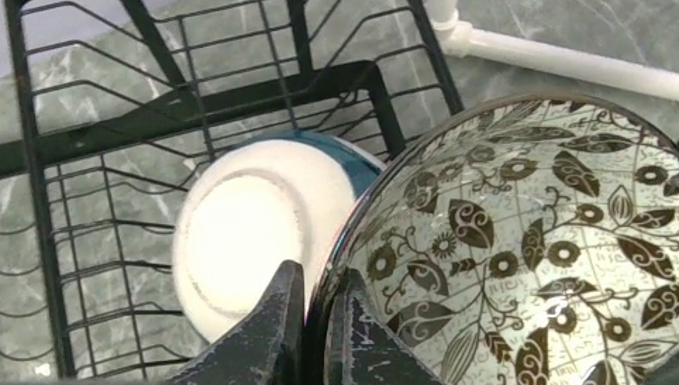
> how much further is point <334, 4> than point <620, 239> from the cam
Point <334, 4> is more remote from the camera than point <620, 239> by 41 cm.
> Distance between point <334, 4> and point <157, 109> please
Point <334, 4> and point <157, 109> sit about 21 cm from each other.
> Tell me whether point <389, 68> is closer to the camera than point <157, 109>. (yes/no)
no
